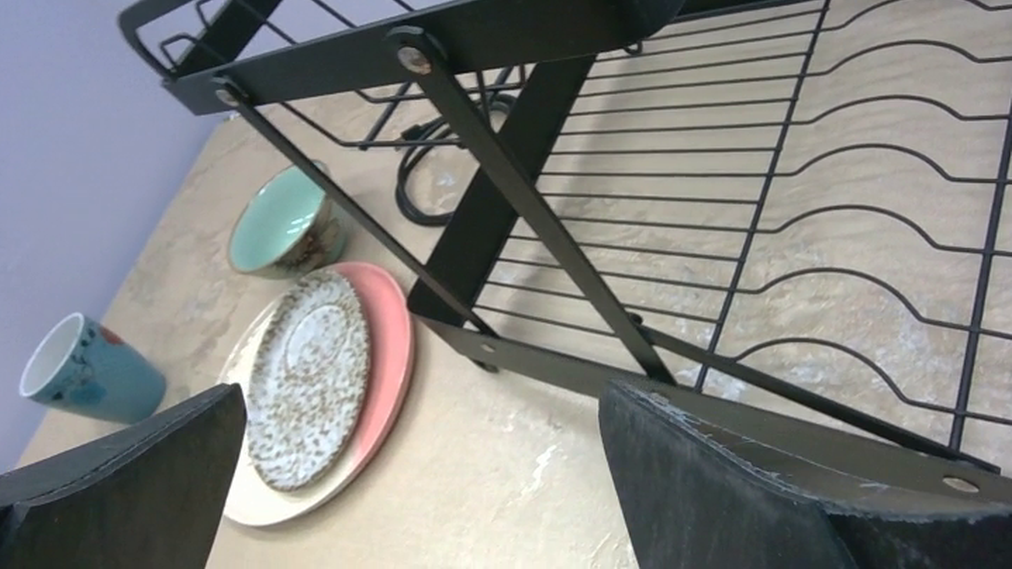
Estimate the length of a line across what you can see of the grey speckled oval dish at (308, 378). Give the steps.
Physical span ≈ 16.9 cm
Edges: (281, 490), (336, 272)
Span in pixels = sqrt((336 - 281)^2 + (490 - 272)^2) = 225 px
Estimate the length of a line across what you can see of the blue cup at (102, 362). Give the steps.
Physical span ≈ 7.3 cm
Edges: (78, 413), (116, 336)
Span in pixels = sqrt((116 - 78)^2 + (413 - 336)^2) = 86 px
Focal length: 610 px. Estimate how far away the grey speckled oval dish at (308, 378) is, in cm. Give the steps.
Distance = focal length * physical span / span in pixels = 610 * 16.9 / 225 = 45.8 cm
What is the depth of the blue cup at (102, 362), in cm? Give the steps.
Distance = focal length * physical span / span in pixels = 610 * 7.3 / 86 = 51.8 cm
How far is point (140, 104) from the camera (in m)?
0.893
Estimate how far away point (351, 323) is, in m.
0.466
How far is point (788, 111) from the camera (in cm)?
33.3
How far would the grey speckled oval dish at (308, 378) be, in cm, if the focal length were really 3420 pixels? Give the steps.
Distance = focal length * physical span / span in pixels = 3420 * 16.9 / 225 = 256.9 cm
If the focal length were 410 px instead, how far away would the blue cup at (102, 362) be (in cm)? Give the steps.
Distance = focal length * physical span / span in pixels = 410 * 7.3 / 86 = 34.8 cm
